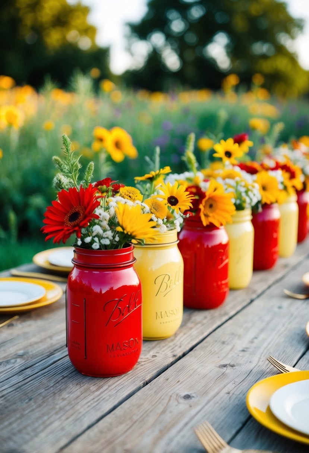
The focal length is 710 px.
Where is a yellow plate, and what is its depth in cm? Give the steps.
Pixel: (46, 263)
Edges: (33, 256), (72, 266)
Size in the image = √((72 - 33)² + (266 - 256)²) = 40 px
True size ≈ 7.8 cm
Distance = focal length × true size / size in the image = 710 × 7.8 / 40 = 138.4 cm
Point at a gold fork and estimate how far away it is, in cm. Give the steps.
Pixel: (281, 365)
Edges: (267, 358), (300, 370)
Size in the image = √((300 - 267)² + (370 - 358)²) = 35 px
True size ≈ 4.8 cm
Distance = focal length × true size / size in the image = 710 × 4.8 / 35 = 97.4 cm
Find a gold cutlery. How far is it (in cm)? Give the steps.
Pixel: (37, 275)
Edges: (10, 272), (67, 279)
Size in the image = √((67 - 10)² + (279 - 272)²) = 57 px
True size ≈ 10.5 cm
Distance = focal length × true size / size in the image = 710 × 10.5 / 57 = 130.8 cm
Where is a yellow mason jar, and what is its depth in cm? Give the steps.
Pixel: (161, 285)
Edges: (160, 233), (160, 339)
Size in the image = 339 - 233 = 106 px
True size ≈ 15.7 cm
Distance = focal length × true size / size in the image = 710 × 15.7 / 106 = 105.2 cm
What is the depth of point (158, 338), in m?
1.071
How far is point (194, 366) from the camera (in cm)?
99.0
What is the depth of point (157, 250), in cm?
104.6
